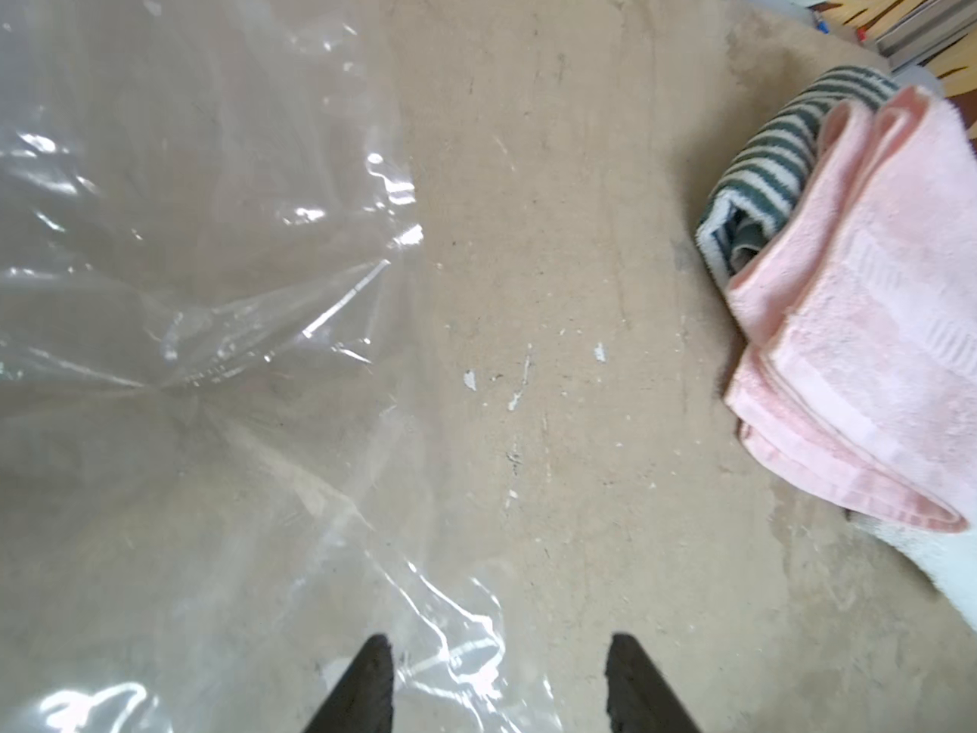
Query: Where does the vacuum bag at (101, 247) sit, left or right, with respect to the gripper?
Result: Left.
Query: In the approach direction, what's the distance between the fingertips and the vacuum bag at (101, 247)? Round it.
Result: About 4 inches.
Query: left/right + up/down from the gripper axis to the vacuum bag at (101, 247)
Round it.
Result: 5 inches to the left / 2 inches up.
